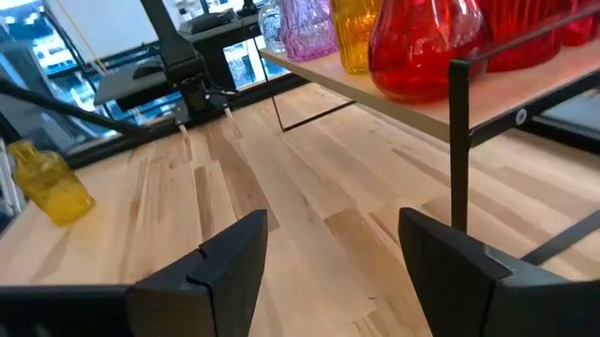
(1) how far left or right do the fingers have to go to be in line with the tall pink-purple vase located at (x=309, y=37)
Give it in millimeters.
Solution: 8 left
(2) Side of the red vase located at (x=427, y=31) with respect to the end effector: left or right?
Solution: right
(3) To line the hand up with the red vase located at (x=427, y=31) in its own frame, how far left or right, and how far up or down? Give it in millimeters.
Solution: 53 right; 68 up
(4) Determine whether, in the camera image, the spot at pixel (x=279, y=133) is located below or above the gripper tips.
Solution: above
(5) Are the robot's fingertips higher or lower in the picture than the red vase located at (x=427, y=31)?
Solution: lower
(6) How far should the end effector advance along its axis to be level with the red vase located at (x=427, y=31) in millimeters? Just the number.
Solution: 80
